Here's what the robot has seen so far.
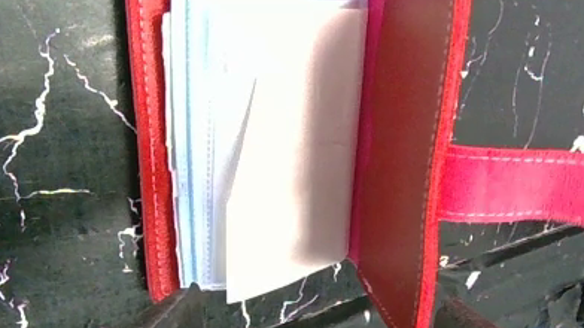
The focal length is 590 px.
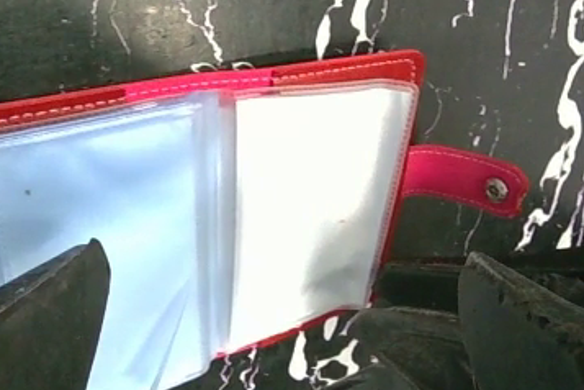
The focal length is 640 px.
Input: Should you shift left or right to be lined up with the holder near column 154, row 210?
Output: left
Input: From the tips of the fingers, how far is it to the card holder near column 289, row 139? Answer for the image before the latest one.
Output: 62 millimetres
